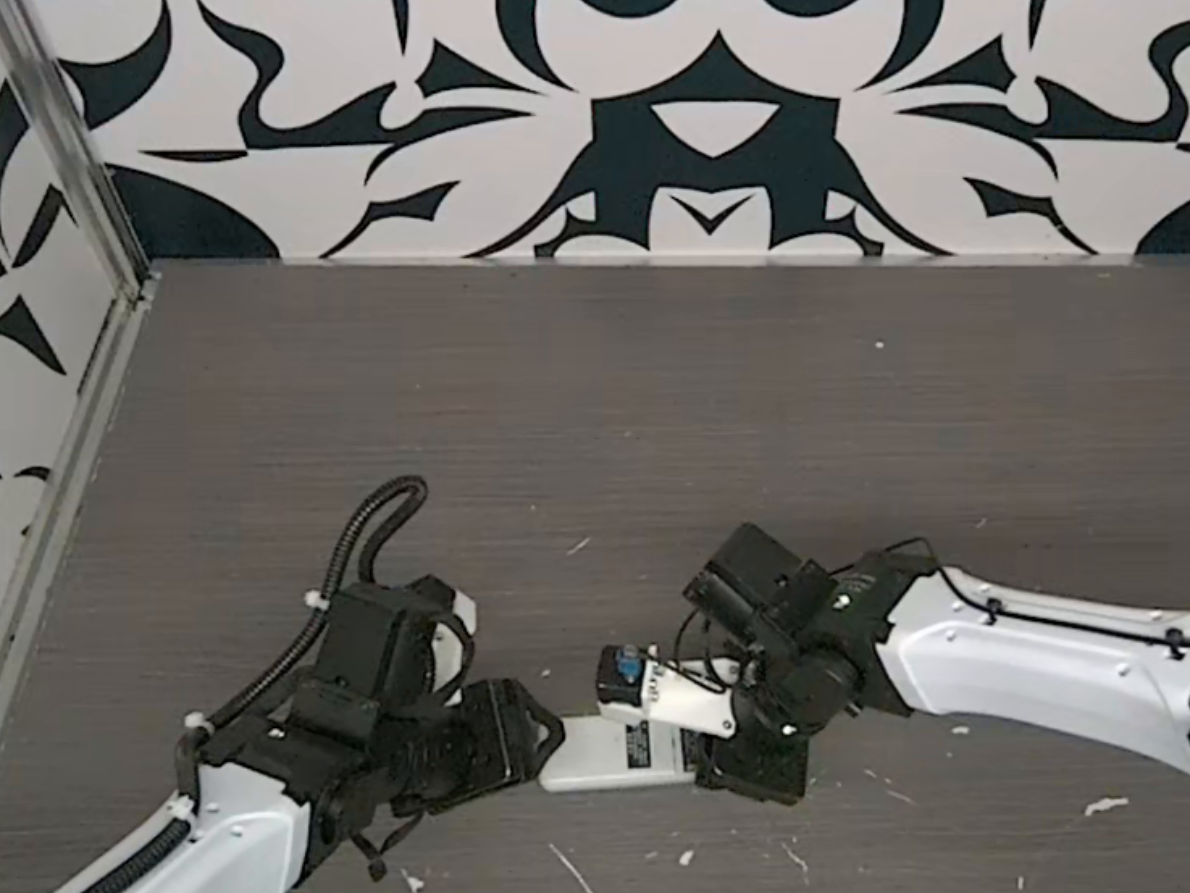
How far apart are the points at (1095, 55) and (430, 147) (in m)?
0.62
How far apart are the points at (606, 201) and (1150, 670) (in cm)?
81.6
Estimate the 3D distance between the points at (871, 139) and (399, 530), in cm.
63.0
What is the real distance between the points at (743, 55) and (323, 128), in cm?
39.5
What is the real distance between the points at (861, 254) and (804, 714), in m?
0.65
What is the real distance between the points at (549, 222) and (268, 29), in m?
0.32
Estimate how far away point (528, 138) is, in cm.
115.5
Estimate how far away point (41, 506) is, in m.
1.11
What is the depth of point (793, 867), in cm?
86.2
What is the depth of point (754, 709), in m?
0.77
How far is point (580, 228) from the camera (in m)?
1.25
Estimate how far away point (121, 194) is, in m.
1.20
